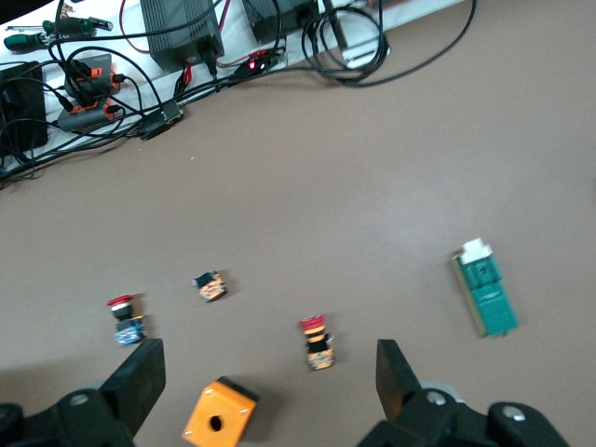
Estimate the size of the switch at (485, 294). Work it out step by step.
Actual span ≈ 13.8 cm
Opposite edges: (465, 242), (502, 335)
Span in pixels = √((502 - 465)² + (335 - 242)²) = 100 px
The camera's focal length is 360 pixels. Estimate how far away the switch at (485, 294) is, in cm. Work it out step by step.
Depth = focal length × actual span / span in pixels = 360 × 13.8 / 100 = 49.7 cm
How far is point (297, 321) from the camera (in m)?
0.571
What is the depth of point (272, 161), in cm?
61.5
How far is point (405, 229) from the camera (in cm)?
56.8
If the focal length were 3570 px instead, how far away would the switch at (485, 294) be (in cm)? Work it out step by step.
Depth = focal length × actual span / span in pixels = 3570 × 13.8 / 100 = 492.7 cm
